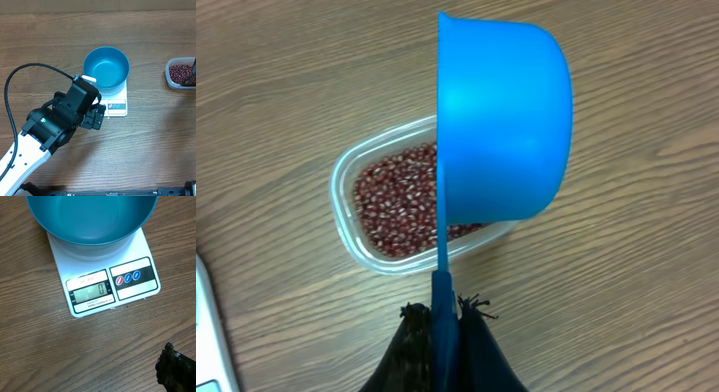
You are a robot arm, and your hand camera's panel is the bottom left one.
Prompt: Tell me how far into the scene the bowl located at x=91, y=220 sits, measured from the camera. Report lengths in millimeters.
Response: 278

Prompt: Distance between the scale located at x=132, y=291 and the bowl located at x=91, y=220 please
Report lengths in millimeters.
Response: 129

Prompt: What's the depth to the scale located at x=132, y=291? Report lengths in millimeters.
Response: 291

